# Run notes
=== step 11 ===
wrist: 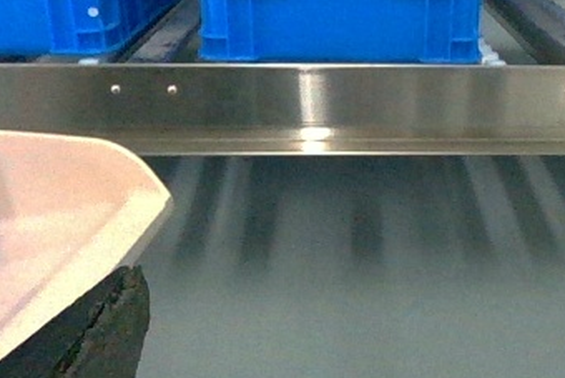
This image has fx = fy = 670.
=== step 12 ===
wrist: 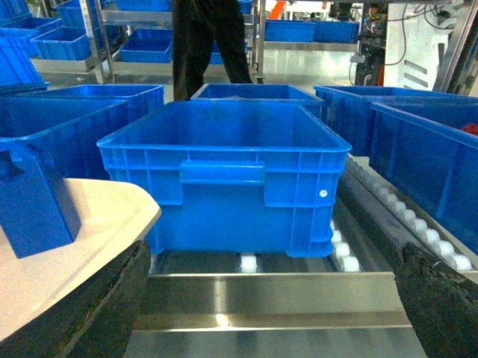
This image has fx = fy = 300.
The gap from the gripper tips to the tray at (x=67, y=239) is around 0.24 m.
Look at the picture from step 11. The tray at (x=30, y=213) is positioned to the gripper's left.
